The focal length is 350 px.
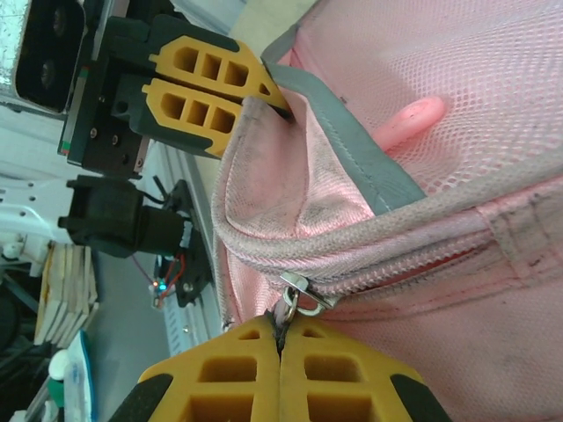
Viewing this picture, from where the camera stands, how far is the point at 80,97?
0.518 feet

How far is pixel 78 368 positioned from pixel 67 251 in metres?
0.268

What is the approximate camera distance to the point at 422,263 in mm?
76

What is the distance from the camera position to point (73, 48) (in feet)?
0.481

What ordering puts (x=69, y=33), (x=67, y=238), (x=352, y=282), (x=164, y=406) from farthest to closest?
1. (x=67, y=238)
2. (x=69, y=33)
3. (x=352, y=282)
4. (x=164, y=406)

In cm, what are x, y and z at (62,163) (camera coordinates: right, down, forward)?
(-42.8, -9.1, 68.0)

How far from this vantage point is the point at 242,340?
0.249ft

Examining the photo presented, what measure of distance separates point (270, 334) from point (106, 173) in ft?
0.453

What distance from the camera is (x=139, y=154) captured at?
0.196m

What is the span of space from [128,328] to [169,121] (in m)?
0.514

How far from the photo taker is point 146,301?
0.543 meters

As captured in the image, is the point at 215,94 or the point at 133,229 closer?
the point at 215,94

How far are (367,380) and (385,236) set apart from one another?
0.093 ft

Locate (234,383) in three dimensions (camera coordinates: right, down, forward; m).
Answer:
(-0.008, 0.031, 0.060)

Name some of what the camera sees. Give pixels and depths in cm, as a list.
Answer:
- zipper slider (299, 294): 8.5 cm

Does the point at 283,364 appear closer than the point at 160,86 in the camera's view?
Yes

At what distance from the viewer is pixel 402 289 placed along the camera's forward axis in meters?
0.087

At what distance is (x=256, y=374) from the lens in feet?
0.218
